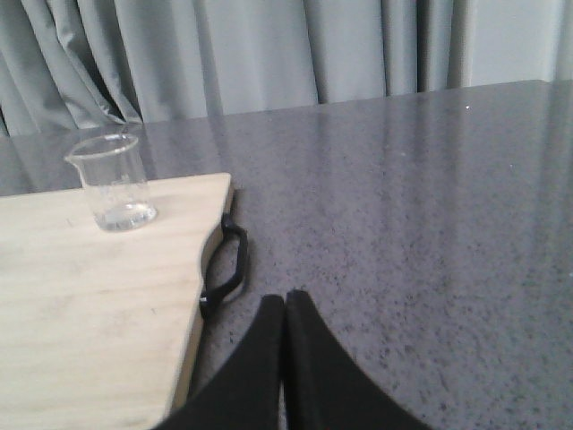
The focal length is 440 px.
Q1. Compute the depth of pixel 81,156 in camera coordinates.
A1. Estimated at 31.0 cm.

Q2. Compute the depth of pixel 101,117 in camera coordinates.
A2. Estimated at 73.7 cm.

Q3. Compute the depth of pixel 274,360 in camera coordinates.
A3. Estimated at 8.2 cm.

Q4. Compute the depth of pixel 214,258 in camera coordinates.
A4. Estimated at 32.1 cm.

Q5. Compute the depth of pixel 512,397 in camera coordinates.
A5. Estimated at 19.2 cm.

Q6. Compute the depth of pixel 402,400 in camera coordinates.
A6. Estimated at 19.7 cm.

